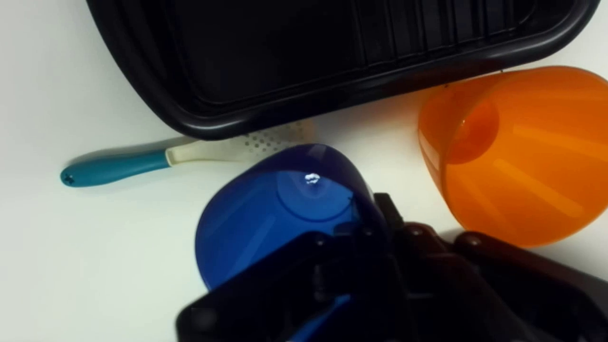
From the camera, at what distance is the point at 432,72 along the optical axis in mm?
172

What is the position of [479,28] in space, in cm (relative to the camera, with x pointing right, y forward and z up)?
(9.6, 19.4, 8.0)

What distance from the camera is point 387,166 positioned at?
8.93 inches

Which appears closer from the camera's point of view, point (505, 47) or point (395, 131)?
point (505, 47)

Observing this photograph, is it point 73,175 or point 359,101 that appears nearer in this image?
point 359,101

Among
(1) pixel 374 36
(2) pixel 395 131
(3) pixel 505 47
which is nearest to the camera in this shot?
(3) pixel 505 47

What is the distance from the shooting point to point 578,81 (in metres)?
0.14

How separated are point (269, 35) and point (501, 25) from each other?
5.09 inches

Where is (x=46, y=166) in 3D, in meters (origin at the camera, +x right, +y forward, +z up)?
(-0.168, 0.225, 0.004)

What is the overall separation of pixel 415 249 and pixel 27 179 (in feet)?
0.81

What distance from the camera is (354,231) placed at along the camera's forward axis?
0.13m

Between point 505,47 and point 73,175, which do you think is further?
point 73,175

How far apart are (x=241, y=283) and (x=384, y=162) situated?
0.15 metres

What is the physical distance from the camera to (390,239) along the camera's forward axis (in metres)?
0.14

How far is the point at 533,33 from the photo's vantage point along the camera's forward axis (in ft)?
0.57

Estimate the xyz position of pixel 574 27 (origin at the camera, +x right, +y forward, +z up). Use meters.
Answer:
(0.132, 0.172, 0.071)

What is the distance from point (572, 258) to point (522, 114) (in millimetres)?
133

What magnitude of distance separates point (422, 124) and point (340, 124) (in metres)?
0.05

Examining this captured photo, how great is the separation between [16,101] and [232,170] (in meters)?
0.13

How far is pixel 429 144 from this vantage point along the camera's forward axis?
0.17 metres

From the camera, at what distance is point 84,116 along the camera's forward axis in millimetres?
214

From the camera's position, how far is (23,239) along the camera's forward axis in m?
0.24

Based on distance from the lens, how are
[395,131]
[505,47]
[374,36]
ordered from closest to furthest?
[505,47] < [374,36] < [395,131]
